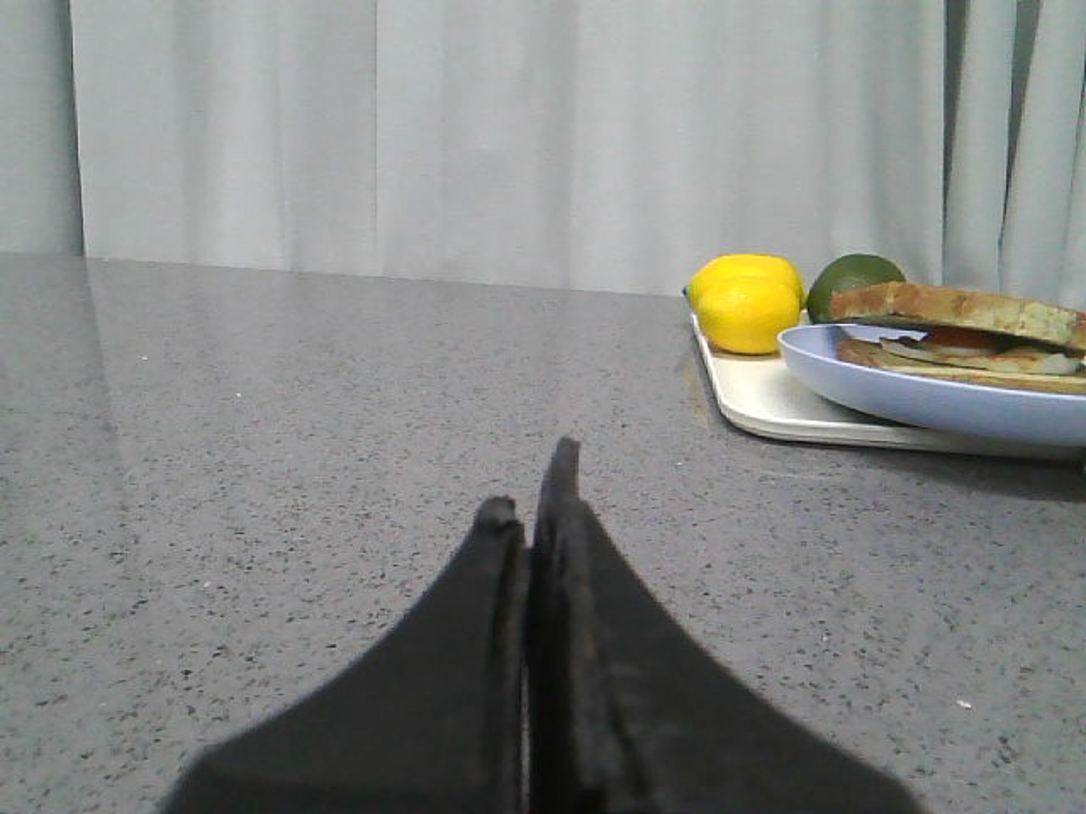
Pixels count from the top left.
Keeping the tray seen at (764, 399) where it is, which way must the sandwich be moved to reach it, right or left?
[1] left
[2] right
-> [1] left
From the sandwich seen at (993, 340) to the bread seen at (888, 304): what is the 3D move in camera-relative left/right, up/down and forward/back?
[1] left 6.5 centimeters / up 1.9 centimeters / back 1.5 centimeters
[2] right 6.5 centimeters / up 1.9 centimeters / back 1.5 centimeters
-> [1] left 6.5 centimeters / up 1.9 centimeters / back 1.5 centimeters
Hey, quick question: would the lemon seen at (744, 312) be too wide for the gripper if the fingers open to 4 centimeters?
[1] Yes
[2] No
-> [1] Yes
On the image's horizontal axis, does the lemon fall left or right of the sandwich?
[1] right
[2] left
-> [2] left
